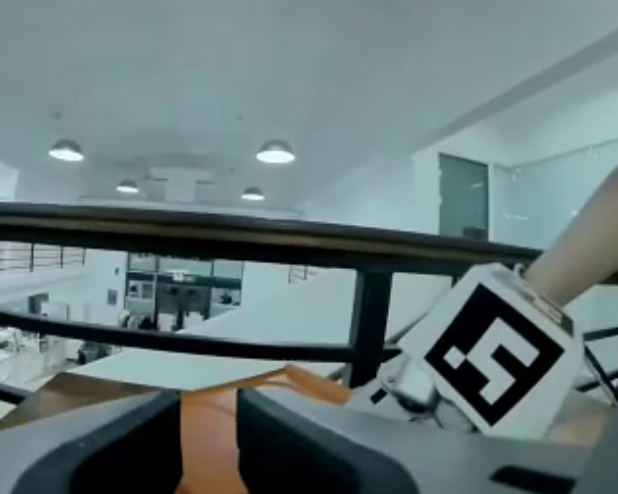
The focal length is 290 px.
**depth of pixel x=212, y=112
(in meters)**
3.82 m.

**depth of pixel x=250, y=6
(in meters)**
2.29 m.

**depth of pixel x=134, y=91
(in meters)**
3.02 m.

